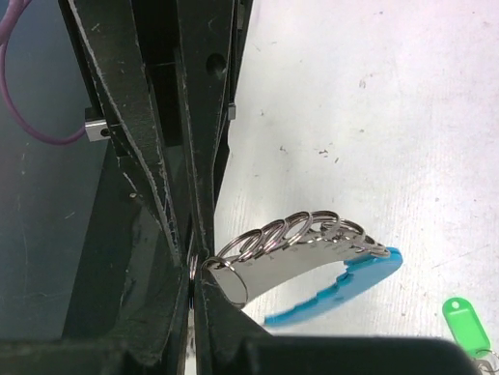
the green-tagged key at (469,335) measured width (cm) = 2.3
